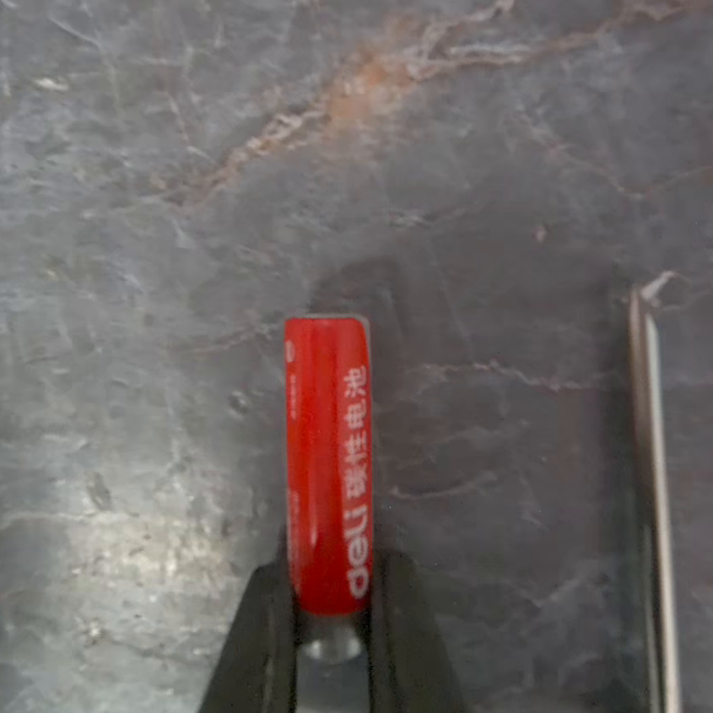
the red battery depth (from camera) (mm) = 85
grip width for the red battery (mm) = 13
